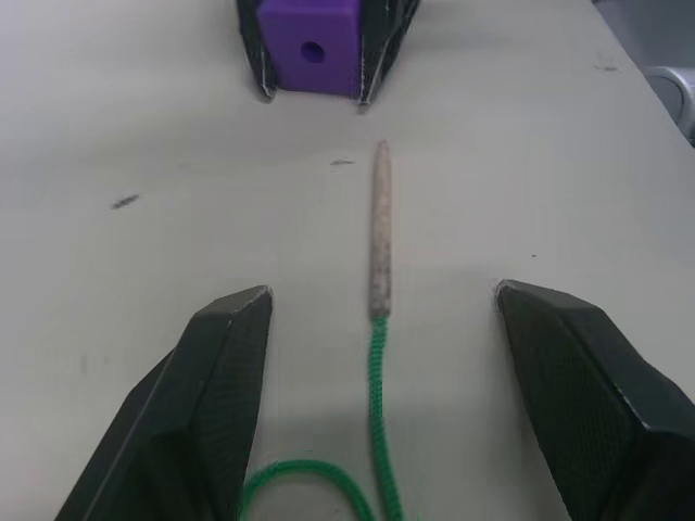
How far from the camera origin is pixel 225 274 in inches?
4.02

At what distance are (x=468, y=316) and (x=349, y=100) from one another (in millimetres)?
79

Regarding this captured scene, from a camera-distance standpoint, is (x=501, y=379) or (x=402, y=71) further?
(x=402, y=71)

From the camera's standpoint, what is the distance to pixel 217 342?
0.065 metres

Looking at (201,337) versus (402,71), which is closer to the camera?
(201,337)

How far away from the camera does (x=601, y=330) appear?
0.067m

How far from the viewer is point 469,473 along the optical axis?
0.079 m

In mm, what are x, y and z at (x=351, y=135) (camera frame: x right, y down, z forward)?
(1, -37, 127)

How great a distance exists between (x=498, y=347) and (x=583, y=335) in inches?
1.06

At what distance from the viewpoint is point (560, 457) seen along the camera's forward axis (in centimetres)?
6.8

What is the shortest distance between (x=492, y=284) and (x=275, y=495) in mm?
63

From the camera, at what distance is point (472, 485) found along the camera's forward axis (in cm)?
7.8

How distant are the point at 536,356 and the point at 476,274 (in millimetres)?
29

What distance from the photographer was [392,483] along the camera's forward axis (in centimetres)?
7.6

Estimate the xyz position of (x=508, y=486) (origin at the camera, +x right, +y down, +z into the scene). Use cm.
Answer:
(2.9, 4.1, 7.7)

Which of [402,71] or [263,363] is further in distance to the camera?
[402,71]

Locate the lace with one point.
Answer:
(377,370)

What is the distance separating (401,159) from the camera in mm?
120
